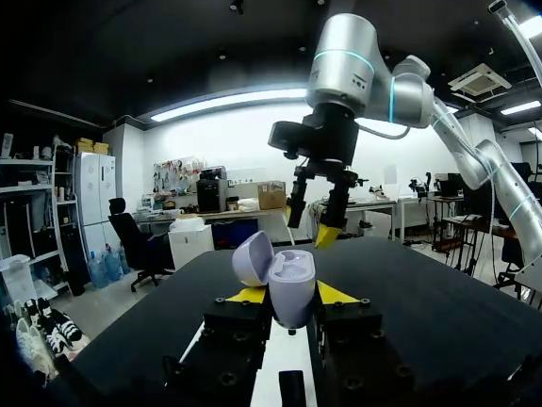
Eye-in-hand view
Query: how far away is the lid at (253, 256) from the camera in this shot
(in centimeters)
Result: 10.4 centimeters
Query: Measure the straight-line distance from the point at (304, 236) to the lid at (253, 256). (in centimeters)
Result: 317.4 centimeters
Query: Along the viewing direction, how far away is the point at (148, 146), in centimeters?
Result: 339.5 centimeters
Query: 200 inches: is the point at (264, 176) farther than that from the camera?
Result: No
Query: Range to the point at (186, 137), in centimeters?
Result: 330.0 centimeters
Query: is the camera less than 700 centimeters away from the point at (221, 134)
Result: Yes
